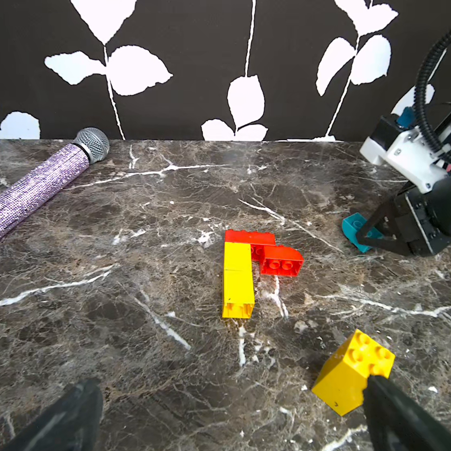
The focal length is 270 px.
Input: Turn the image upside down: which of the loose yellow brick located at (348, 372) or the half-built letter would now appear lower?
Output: The half-built letter
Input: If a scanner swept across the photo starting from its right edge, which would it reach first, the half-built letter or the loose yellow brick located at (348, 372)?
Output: The loose yellow brick
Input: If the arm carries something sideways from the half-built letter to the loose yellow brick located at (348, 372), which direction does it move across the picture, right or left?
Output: Right
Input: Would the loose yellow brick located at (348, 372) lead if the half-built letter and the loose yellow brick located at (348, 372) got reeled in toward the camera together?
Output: Yes
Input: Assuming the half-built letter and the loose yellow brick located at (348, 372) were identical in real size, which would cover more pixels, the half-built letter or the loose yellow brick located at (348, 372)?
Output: The loose yellow brick
